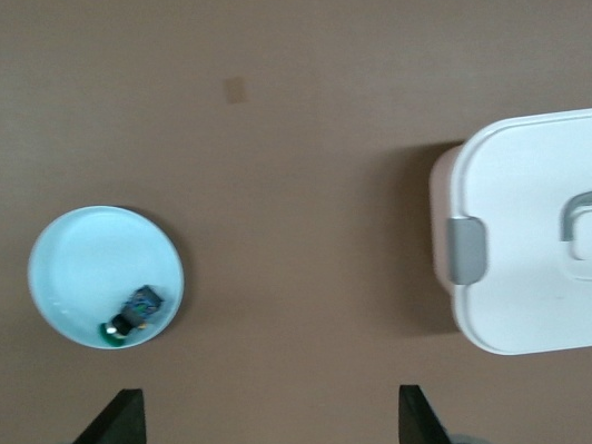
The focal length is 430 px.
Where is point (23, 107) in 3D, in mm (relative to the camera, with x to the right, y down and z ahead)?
(-326, -137, 520)

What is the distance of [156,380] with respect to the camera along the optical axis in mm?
578

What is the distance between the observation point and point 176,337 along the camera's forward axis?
22.46 inches

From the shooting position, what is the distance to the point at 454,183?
0.404 m

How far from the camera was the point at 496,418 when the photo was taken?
607 mm

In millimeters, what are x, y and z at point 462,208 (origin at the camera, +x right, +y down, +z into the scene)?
(157, -13, 406)

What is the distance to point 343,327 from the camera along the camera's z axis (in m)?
0.577

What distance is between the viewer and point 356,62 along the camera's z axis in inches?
20.73

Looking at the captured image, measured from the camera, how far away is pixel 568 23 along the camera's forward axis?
20.82 inches

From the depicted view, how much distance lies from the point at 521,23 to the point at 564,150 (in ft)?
0.728

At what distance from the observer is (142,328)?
1.788 ft

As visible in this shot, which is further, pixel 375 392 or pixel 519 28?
pixel 375 392

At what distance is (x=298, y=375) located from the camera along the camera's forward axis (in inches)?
23.04

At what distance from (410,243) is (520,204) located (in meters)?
0.177

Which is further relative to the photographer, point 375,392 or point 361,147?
point 375,392

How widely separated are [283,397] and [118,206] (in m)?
0.336

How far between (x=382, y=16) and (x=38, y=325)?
23.02 inches

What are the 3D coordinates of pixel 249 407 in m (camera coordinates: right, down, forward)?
(-0.064, 0.257, 0.590)

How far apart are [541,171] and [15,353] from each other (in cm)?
66.1

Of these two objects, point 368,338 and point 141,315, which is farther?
point 368,338

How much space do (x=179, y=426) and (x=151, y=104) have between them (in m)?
0.431
